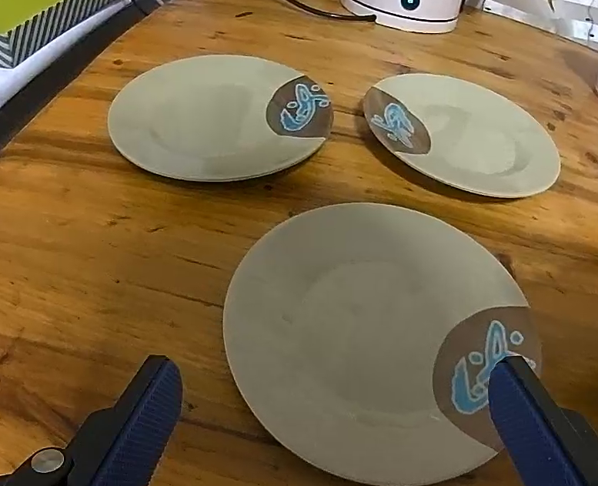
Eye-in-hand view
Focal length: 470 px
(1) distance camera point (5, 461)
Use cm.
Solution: Approximately 15.7 centimeters.
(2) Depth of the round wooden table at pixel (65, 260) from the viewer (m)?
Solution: Approximately 0.230 meters.
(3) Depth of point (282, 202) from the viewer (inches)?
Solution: Approximately 10.8 inches.
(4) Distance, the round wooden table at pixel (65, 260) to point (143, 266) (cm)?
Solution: Approximately 4.5 centimeters.
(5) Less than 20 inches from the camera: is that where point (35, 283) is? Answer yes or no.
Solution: Yes.
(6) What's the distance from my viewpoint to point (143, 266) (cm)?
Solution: Approximately 23.4 centimeters.
